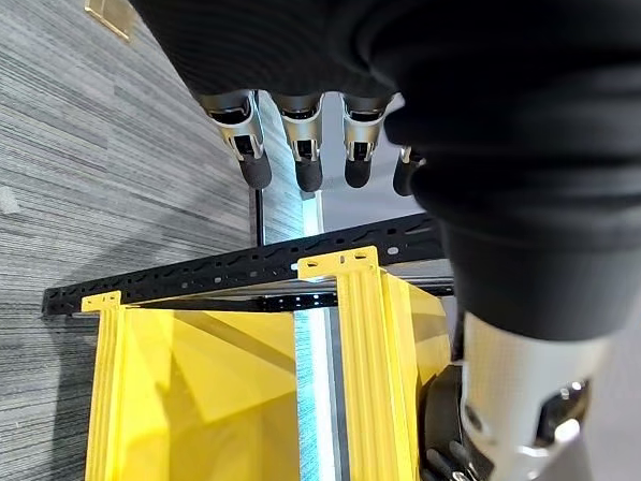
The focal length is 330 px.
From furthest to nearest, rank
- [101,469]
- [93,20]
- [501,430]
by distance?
[93,20] > [101,469] > [501,430]

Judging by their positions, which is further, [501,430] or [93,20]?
[93,20]

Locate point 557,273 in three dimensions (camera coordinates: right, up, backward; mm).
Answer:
(40, -6, -56)

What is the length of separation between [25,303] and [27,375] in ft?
0.37

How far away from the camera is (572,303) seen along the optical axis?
5.8 centimetres

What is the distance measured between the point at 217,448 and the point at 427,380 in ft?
1.29

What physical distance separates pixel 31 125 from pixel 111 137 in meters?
0.14

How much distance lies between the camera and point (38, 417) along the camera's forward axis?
1.718ft

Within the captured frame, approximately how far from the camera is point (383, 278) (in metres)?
0.32

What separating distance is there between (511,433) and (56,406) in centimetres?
71.8

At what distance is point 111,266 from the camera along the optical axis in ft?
2.20

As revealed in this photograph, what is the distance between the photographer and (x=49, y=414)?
21.18 inches

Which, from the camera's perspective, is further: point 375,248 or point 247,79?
point 375,248

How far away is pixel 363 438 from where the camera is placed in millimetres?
284

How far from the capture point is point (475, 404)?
77 millimetres

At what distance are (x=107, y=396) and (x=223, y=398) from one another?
208mm

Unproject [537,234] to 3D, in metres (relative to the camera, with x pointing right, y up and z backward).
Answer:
(0.035, 0.001, -0.055)

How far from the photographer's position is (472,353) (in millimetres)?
74

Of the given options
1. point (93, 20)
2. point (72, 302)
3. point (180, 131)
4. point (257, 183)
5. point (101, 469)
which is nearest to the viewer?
point (257, 183)

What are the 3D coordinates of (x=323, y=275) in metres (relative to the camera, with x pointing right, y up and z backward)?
(0.003, -0.036, -0.338)

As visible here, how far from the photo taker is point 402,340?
0.33 metres

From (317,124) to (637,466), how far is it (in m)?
1.04
